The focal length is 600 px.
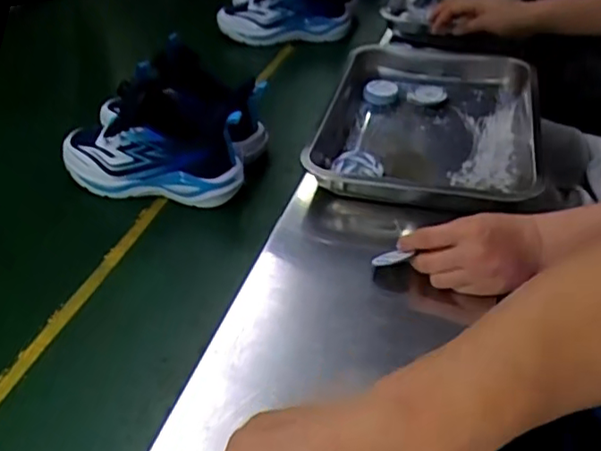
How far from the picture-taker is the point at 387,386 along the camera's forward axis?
29.0 cm

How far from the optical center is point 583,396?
29.3 cm

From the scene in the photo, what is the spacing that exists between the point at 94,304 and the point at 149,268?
74mm

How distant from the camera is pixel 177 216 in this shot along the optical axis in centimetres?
74.0

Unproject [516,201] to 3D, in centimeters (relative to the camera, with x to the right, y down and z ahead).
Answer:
(21.1, -2.3, 58.6)

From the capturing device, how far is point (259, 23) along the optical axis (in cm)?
111.8

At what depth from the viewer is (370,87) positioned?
2.815ft

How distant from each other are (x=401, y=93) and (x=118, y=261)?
46.5cm

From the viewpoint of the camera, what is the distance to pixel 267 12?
1.103m

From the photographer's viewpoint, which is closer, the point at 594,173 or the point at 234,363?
the point at 234,363

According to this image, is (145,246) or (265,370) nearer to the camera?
(265,370)

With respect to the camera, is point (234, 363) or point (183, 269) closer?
point (234, 363)

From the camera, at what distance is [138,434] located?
0.500 m

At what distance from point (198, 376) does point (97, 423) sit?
97 millimetres

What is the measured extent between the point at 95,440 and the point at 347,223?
1.126 ft

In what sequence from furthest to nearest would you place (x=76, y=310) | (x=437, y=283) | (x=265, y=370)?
1. (x=76, y=310)
2. (x=437, y=283)
3. (x=265, y=370)

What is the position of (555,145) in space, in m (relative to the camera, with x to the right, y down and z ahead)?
(0.375, -0.118, 0.882)

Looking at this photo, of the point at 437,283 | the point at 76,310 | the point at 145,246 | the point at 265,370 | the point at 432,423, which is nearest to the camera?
the point at 432,423

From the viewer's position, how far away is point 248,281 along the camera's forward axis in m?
0.587

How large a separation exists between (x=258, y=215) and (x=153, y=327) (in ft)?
0.623

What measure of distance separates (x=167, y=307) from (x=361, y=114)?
0.405 meters

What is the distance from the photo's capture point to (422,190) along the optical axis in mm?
610

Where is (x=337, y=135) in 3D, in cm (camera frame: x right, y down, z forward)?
(5.0, -12.0, 80.5)
